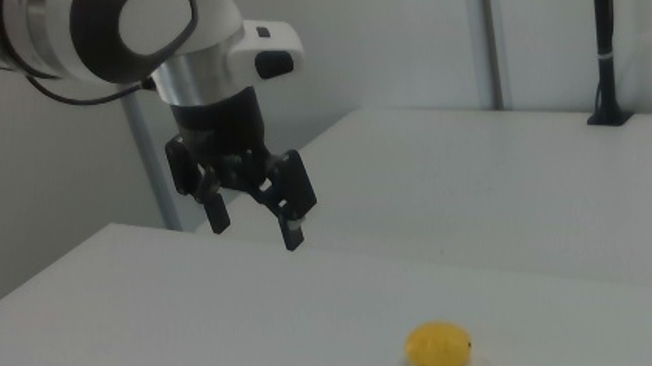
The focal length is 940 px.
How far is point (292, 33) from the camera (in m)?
0.822
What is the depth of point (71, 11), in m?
0.658
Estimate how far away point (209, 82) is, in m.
0.784
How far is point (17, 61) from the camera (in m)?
0.719
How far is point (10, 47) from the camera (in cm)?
70.7
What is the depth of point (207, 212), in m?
0.933
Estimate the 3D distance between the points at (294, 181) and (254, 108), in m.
0.073
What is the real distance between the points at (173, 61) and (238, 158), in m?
0.116
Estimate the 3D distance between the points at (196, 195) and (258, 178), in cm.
9.1
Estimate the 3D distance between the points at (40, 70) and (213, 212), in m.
0.250
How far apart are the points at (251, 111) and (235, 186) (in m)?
0.083
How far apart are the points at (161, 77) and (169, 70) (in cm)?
1.5
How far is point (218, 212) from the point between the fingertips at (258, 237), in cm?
4.9
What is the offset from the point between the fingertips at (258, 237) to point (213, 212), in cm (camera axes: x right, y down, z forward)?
-4.5, -2.5, 0.0
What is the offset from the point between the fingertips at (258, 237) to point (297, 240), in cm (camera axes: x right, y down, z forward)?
4.3, 0.6, -3.8
